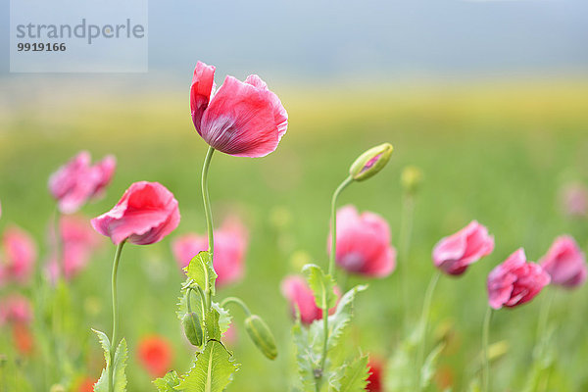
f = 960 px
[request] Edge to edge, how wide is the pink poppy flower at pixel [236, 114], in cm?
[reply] Roughly 5.9cm
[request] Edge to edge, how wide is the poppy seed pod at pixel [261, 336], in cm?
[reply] Roughly 1.2cm
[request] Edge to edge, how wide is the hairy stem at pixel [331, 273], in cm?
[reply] Roughly 0.3cm
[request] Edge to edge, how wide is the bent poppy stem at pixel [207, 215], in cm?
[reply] Roughly 0.3cm
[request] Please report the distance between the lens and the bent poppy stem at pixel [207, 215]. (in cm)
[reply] Roughly 53.5cm
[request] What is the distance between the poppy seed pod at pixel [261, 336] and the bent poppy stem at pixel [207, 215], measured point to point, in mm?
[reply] Roughly 102mm
